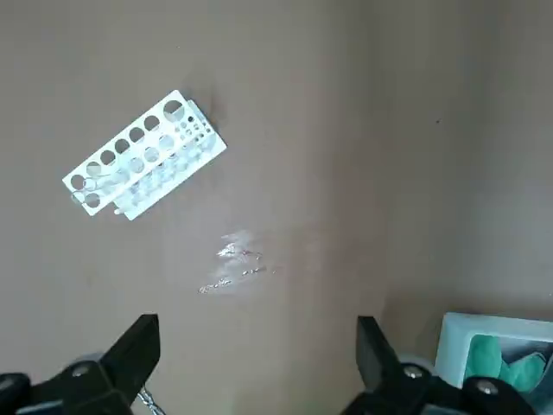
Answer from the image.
i need the depth for the white rack at (143, 156)
Round it.
Around 48cm
Could you estimate how far point (149, 199) is from the camera? Round it.
Around 59cm
Estimate, in the real 3D scene, the distance from the white rack at (143, 156) to point (296, 316). Round it.
Around 39cm
Range to point (136, 271)? Round it.
Around 62cm
What is the depth value of point (238, 226)? Round it.
Around 60cm
Next, the distance between point (345, 92) and point (392, 249). Round it.
Around 29cm
What is the distance between the camera and point (345, 92)? Round it.
Around 56cm
distance from camera to point (273, 78)? Round it.
Around 56cm
